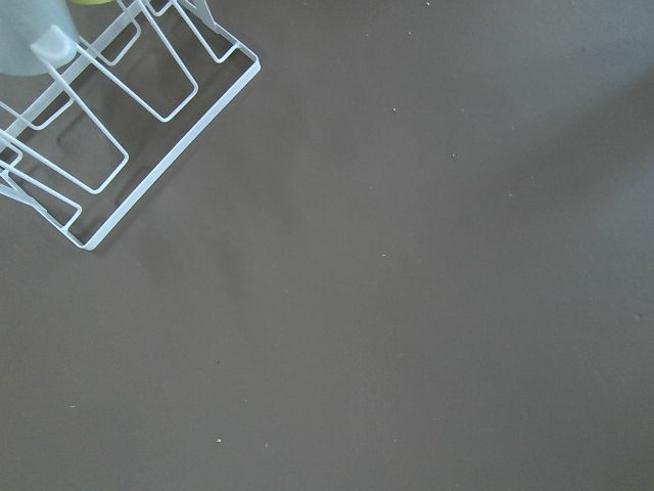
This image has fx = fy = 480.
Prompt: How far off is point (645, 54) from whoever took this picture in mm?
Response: Approx. 430 mm.

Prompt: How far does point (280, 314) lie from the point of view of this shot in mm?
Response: Approx. 398 mm.

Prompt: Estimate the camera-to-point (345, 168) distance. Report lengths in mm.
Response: Approx. 418 mm.

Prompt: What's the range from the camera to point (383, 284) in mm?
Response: Approx. 400 mm.

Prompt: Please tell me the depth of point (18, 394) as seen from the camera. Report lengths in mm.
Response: Approx. 393 mm.

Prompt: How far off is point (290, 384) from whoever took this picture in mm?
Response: Approx. 388 mm.

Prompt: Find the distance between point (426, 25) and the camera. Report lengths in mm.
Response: Approx. 440 mm.

